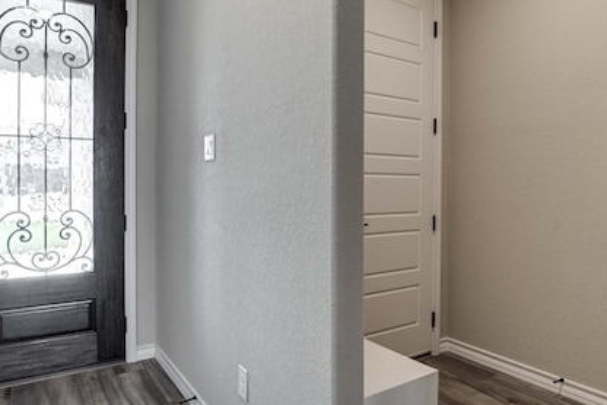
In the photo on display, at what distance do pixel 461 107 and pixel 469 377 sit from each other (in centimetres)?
174

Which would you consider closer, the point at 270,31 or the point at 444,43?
the point at 270,31

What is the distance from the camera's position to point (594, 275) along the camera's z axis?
226 cm

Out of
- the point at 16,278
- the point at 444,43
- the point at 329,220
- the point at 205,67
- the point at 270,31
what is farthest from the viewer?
the point at 444,43

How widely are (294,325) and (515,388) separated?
179 centimetres

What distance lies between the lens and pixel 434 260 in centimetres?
295

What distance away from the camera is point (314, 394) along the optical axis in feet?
4.30

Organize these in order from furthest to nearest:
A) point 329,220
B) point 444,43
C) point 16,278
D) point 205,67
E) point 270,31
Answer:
point 444,43
point 16,278
point 205,67
point 270,31
point 329,220

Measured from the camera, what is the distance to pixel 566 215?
7.77ft

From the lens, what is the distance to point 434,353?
2959 mm

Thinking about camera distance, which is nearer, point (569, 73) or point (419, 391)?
point (419, 391)

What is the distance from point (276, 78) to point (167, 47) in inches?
55.5

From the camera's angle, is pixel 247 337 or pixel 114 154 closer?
pixel 247 337

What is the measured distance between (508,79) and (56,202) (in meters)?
2.83

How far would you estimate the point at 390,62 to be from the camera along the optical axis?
265 cm

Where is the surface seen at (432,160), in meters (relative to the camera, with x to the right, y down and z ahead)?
(0.89, -0.30, 2.90)

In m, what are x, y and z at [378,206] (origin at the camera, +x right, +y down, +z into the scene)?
(0.47, 0.02, 2.66)

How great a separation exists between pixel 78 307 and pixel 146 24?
72.4 inches

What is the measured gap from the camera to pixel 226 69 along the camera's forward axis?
5.94 feet

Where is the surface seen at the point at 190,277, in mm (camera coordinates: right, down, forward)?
(-599, 390, 2253)

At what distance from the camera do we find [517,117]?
2.58m

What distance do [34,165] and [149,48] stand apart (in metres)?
1.02

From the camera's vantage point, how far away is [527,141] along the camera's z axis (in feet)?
8.31
